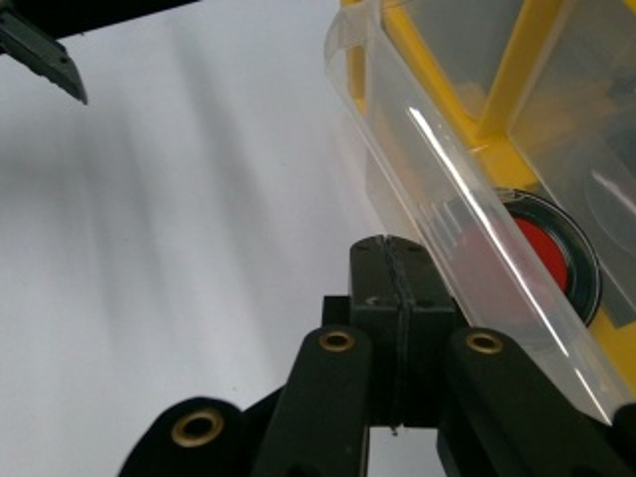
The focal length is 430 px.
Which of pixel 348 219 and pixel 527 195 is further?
pixel 348 219

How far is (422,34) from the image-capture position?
0.671 ft

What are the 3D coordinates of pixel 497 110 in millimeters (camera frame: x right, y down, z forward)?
(72, -51, 169)

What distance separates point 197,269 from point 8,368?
0.419ft

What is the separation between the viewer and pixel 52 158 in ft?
1.128

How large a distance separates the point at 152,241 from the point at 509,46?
0.255 meters

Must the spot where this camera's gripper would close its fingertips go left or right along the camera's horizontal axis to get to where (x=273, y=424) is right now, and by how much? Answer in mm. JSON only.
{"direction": "left", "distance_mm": 21}

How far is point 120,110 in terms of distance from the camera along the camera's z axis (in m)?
0.360

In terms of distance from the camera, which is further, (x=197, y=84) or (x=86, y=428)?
(x=197, y=84)

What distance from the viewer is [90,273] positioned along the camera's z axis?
0.989ft

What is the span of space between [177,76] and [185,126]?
0.054 metres

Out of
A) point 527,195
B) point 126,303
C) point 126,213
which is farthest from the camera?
point 126,213

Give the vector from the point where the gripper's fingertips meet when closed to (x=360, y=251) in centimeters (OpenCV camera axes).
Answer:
(-0.3, -0.3, 0.9)

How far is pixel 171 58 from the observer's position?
0.380m

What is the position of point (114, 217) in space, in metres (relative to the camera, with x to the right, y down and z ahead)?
(-0.146, -0.015, 0.318)

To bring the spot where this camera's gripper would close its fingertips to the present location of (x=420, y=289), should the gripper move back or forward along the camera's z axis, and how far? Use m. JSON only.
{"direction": "back", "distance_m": 0.023}

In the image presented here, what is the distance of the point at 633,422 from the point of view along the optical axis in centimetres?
5.6

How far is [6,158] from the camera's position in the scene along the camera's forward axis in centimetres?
34.6

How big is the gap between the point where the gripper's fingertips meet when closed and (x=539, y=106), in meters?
0.110

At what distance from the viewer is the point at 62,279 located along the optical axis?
0.987 feet

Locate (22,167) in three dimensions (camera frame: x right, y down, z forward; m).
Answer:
(-0.225, -0.054, 0.341)

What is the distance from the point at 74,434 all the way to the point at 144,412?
0.134 ft

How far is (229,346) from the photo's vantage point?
0.274 m

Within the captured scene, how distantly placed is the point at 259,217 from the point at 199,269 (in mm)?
54

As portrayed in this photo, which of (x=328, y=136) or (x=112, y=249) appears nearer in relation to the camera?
(x=112, y=249)

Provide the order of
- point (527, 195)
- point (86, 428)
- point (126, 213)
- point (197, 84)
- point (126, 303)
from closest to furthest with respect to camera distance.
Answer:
point (527, 195), point (86, 428), point (126, 303), point (126, 213), point (197, 84)

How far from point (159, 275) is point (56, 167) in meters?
0.129
